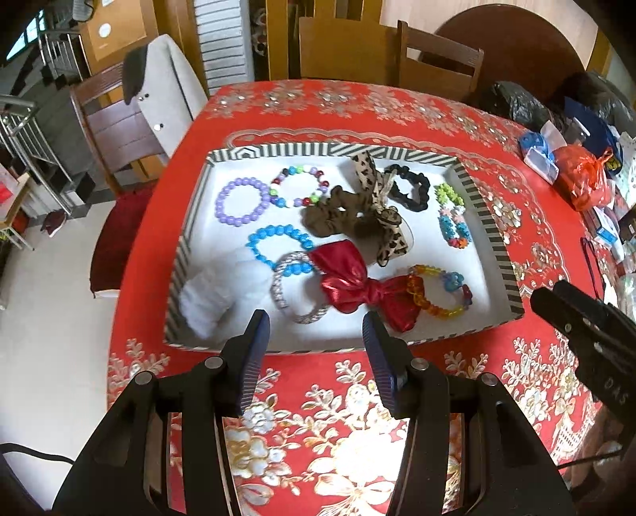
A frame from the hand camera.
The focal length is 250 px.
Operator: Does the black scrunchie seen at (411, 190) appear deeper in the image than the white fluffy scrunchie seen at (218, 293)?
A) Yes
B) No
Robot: A) Yes
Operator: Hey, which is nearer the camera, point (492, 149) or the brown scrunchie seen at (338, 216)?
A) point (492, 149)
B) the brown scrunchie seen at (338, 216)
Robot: B) the brown scrunchie seen at (338, 216)
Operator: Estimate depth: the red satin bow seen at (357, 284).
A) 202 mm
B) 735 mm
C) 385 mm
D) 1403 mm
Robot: A) 202 mm
